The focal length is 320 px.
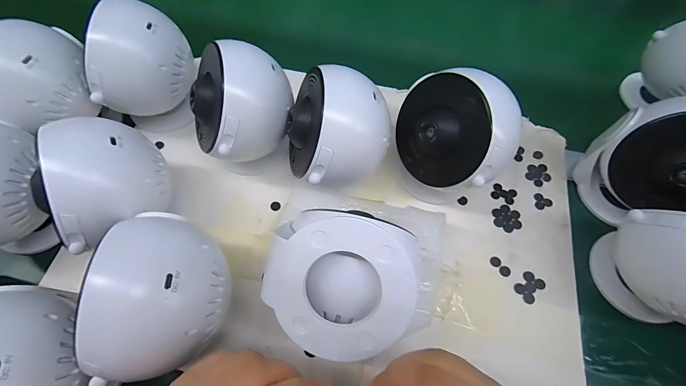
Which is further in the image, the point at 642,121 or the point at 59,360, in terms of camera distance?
the point at 642,121

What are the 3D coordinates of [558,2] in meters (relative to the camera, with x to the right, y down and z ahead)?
(0.709, -0.628, 1.065)

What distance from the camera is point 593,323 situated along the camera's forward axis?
0.971 ft

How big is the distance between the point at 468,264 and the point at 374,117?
17.0 centimetres

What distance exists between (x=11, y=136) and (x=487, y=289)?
43.2 cm

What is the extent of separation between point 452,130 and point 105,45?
30.7cm

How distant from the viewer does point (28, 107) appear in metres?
0.286

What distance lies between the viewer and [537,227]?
0.334 m

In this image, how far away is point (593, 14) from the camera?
1012 mm

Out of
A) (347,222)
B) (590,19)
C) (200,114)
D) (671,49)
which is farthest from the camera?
(590,19)

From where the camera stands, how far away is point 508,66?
4.035 feet

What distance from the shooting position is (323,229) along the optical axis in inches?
7.52

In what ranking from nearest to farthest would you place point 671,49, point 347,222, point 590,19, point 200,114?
point 347,222 < point 200,114 < point 671,49 < point 590,19

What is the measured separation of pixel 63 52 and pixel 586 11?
1335mm

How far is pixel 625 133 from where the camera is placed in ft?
0.952

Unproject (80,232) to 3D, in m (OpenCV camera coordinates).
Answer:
(-0.190, 0.029, 0.234)

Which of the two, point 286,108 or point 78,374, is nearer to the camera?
point 78,374

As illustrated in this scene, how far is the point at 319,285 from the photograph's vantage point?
0.701 ft

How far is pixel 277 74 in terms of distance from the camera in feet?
0.938

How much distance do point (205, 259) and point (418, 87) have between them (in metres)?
0.229

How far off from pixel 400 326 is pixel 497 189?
227 millimetres

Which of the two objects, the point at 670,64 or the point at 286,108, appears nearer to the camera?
the point at 286,108

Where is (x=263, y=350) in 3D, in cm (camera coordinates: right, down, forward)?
(-6.9, 13.6, 27.9)
